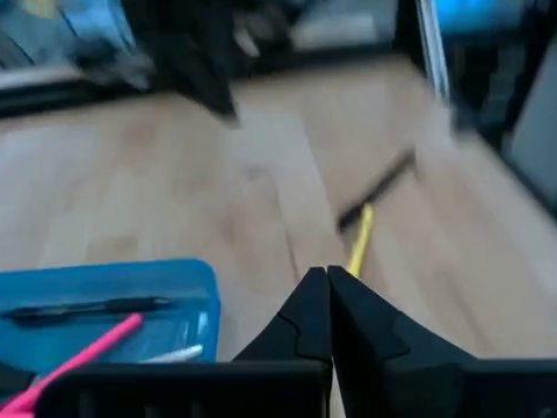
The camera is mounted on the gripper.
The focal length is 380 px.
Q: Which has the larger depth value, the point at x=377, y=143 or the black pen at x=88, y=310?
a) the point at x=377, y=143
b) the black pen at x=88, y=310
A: a)
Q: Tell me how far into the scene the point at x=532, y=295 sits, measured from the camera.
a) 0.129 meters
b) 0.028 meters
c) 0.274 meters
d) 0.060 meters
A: c)
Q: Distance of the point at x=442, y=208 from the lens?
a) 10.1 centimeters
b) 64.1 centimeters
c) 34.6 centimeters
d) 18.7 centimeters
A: c)
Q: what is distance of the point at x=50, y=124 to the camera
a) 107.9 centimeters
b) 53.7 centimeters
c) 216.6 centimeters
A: b)
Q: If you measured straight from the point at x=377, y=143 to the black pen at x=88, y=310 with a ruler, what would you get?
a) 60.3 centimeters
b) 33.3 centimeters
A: b)
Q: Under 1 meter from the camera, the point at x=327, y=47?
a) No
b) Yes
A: b)
